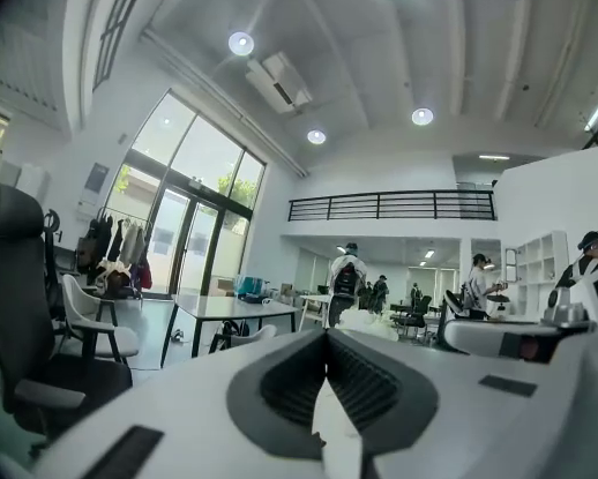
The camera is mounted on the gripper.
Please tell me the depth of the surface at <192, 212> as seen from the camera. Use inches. Approximately 151.1 in.
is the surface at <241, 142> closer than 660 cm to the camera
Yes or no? Yes.
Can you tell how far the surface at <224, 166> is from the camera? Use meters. It's 4.440 m away.
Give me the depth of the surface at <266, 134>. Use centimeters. About 457.5 cm.
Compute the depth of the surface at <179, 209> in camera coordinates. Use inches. Depth: 142.0 in.
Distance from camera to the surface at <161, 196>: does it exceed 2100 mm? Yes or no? Yes.
